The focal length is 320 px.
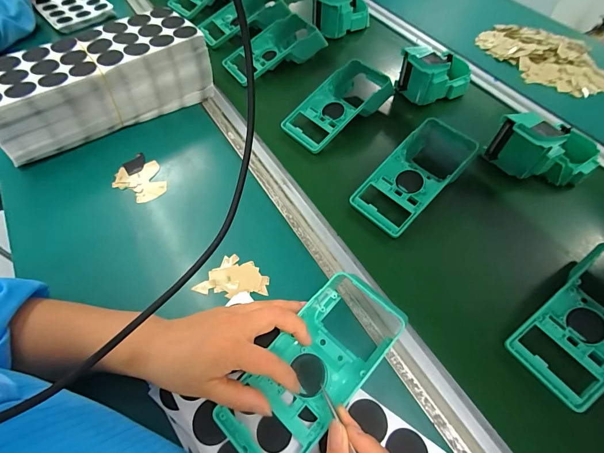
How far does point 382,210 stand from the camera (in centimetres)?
42.4

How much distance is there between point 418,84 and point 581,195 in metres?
0.28

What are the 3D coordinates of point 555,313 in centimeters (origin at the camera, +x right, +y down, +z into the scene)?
(26.5, 9.0, 33.6)

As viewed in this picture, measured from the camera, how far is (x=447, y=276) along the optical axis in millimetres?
385

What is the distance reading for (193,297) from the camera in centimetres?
35.7

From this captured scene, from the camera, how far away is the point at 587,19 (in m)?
1.25

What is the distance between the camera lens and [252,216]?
41.5 cm

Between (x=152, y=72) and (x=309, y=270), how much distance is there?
14.35 inches

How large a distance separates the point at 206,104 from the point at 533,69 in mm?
595

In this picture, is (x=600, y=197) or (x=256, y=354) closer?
(x=256, y=354)

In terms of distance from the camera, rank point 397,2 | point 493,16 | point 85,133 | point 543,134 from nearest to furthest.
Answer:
point 543,134 → point 85,133 → point 493,16 → point 397,2

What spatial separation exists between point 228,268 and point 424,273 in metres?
0.24

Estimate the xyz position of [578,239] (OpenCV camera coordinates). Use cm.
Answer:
(35.7, 1.7, 41.5)

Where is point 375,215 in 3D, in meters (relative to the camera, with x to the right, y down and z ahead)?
(0.095, -0.014, 0.413)

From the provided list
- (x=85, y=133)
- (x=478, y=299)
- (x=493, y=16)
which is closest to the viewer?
(x=478, y=299)

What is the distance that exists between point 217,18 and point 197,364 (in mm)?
682

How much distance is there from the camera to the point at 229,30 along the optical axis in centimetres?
64.9

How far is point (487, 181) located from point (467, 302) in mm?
190

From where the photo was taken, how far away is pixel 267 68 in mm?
574

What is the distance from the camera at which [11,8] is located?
1.968 ft

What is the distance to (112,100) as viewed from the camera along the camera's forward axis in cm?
45.5

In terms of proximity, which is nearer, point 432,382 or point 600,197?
point 432,382

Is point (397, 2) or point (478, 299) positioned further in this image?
point (397, 2)
